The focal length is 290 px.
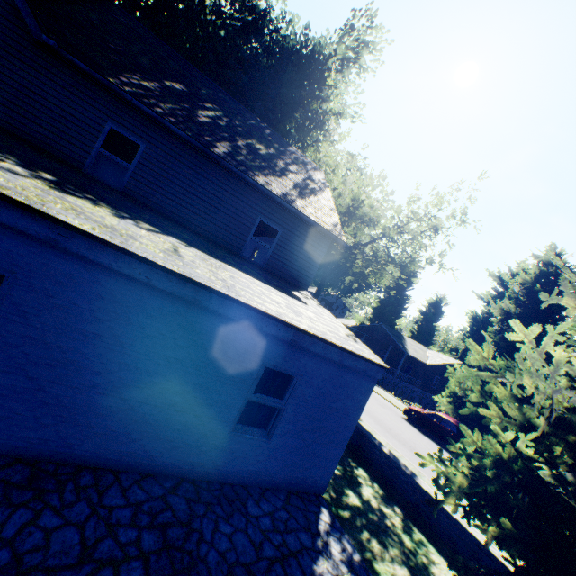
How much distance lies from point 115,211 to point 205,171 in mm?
4065

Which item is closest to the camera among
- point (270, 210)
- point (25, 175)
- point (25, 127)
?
point (25, 175)

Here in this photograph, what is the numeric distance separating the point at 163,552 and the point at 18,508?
1911 millimetres

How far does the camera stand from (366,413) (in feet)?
54.5

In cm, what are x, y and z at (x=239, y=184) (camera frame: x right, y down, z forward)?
(-164, -353, 978)

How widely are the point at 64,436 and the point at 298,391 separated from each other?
13.3 ft

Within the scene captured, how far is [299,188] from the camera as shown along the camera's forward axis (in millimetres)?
12094

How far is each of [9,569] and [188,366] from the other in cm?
283

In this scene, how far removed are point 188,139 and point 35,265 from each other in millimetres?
6158

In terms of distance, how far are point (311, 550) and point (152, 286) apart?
5.43 m

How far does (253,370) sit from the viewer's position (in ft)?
18.4

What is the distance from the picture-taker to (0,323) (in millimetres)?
3889

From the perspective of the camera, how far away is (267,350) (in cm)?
567

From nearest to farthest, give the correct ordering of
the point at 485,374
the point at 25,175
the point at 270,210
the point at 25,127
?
1. the point at 25,175
2. the point at 485,374
3. the point at 25,127
4. the point at 270,210

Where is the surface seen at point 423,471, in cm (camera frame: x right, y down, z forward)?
(561, 759, 1193)

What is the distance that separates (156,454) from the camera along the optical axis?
509cm

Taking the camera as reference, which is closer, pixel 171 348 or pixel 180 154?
pixel 171 348

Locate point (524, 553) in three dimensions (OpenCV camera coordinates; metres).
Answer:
(4.26, 4.78, 5.19)

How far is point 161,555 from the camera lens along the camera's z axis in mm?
3883

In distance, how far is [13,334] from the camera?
397 centimetres

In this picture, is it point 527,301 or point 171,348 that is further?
point 527,301

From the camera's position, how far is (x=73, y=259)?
411 cm

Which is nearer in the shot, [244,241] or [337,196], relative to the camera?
[244,241]
